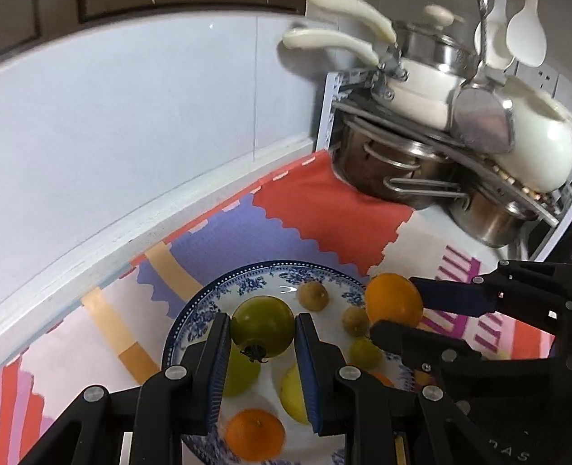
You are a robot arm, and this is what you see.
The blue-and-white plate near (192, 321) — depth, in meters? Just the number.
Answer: 0.229
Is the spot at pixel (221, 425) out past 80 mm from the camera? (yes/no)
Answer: Yes
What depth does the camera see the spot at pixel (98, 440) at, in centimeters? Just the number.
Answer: 4.2
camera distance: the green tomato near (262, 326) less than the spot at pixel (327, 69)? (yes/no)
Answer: Yes
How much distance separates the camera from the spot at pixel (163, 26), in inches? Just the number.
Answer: 6.9
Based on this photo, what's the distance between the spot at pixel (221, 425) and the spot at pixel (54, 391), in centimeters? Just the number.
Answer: 16.5
